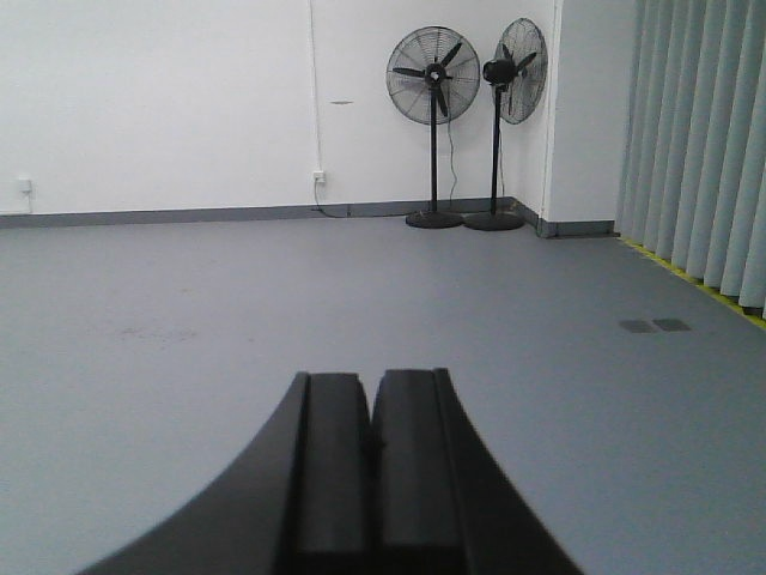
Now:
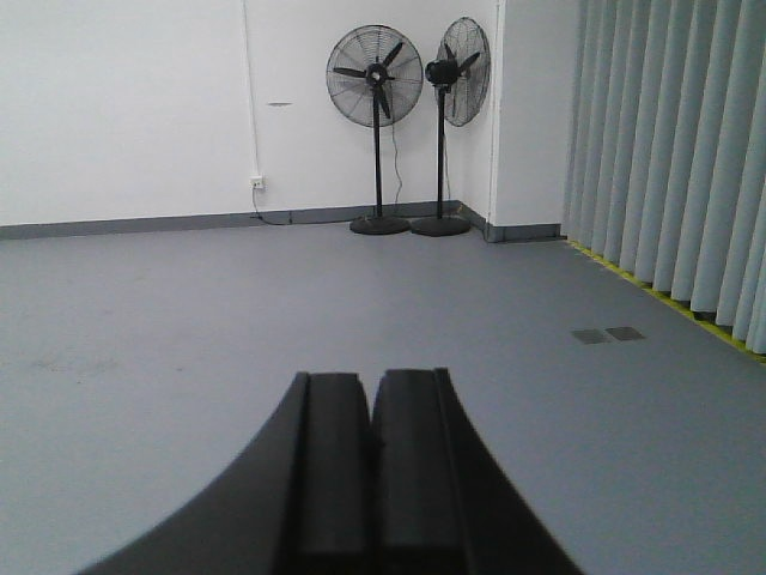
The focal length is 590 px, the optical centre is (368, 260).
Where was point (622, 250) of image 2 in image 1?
[675, 247]
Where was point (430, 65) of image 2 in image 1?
[487, 64]
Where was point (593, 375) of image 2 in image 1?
[636, 361]
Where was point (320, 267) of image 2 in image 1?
[376, 257]
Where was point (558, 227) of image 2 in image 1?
[611, 223]
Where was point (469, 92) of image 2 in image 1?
[525, 91]
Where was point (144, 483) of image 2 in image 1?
[221, 432]
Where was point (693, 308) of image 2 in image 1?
[742, 303]
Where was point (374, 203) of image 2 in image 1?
[429, 198]
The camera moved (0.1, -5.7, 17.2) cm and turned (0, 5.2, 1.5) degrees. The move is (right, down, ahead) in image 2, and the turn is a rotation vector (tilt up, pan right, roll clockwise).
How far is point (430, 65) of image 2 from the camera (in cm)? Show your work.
Same point in image 1: (487, 64)
Lens distortion: small
Without the rotation = (487, 64) rotated by (0, -5.2, -1.5) degrees = (427, 64)
Disparity in x = 427 - 430 = -3 px, too small to triangulate
Estimated depth ≈ 361.9 cm
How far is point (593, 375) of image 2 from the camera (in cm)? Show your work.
Same point in image 1: (636, 361)
Lens distortion: small
Without the rotation = (636, 361) rotated by (0, -5.2, -1.5) degrees = (576, 351)
Disparity in y = 351 - 375 = -24 px
Pixels from centre = 351 - 260 = 91 px
Depth = (focal length * move down - pixels from centre * move ahead) / disparity = (590 * (-5.7) - 91 * 17.2) / (-24) = (-3363 - 1565.2) / (-24) = -4928.2 / (-24) = 205.3 cm
